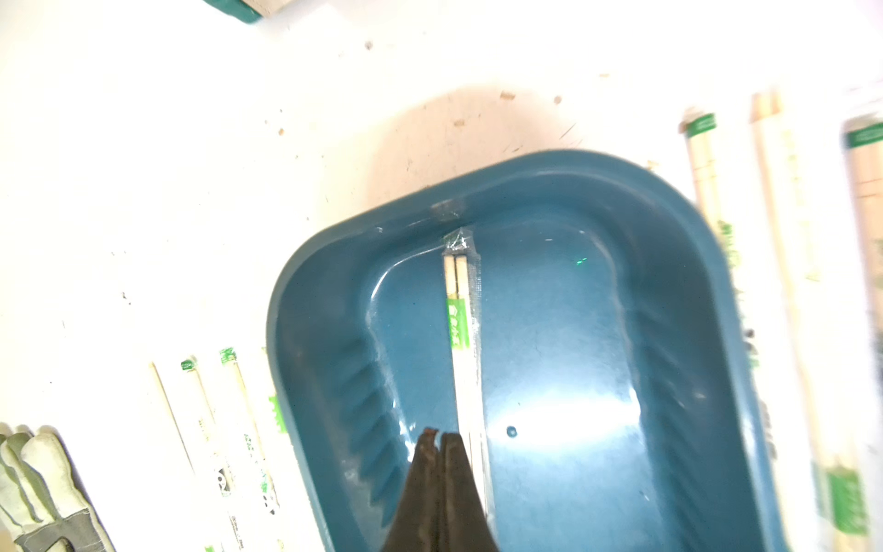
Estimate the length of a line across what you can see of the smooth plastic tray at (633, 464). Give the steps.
Actual size ≈ 16.3 cm
Edges: (288, 426), (740, 336)
Size in the image = sqrt((740 - 288)^2 + (426 - 336)^2) = 461 px
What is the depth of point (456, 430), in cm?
18.1
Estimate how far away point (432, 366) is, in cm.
17.8
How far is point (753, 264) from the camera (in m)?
0.133
